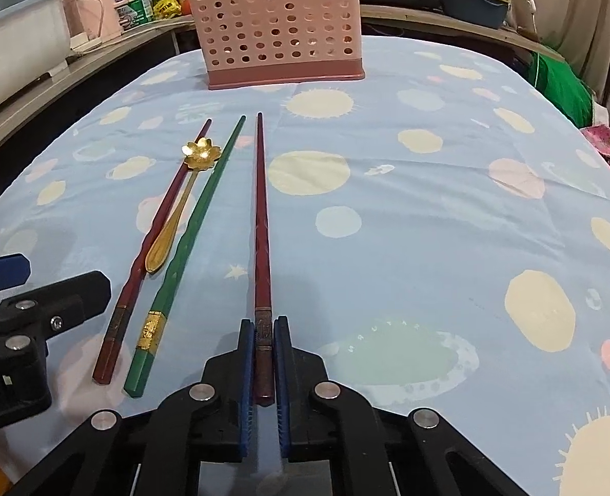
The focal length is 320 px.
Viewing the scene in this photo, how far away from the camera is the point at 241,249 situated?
16.2 cm

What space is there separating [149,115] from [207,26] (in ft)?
0.402

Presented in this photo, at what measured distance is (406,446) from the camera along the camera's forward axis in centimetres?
6.2

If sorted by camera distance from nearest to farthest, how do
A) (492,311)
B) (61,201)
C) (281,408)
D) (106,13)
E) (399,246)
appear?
(281,408) < (492,311) < (399,246) < (61,201) < (106,13)

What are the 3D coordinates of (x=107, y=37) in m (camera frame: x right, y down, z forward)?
(-0.514, -0.585, 0.598)

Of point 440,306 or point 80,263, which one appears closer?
point 440,306

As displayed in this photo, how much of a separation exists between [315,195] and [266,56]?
21.9 centimetres

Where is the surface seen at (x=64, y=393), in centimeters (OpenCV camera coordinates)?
(-11.1, 7.0, 10.7)

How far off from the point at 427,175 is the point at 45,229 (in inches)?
11.21

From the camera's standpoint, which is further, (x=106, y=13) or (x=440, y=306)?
(x=106, y=13)

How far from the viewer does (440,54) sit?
1.361 ft

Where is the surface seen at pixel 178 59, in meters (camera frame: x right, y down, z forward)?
(-0.232, -0.366, 0.501)

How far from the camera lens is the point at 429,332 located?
4.90 inches

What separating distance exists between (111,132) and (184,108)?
0.089 m

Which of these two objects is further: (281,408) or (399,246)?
(399,246)

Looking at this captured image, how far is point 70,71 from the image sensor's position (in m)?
0.367

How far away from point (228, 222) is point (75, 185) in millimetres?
170

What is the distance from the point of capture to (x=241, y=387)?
7.8cm

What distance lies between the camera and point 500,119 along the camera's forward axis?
0.249 metres

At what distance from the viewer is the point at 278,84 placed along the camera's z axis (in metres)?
0.316

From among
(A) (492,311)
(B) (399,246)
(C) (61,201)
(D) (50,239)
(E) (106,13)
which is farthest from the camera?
(E) (106,13)

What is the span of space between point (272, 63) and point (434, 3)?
0.816 meters

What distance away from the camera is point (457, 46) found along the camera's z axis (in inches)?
27.73
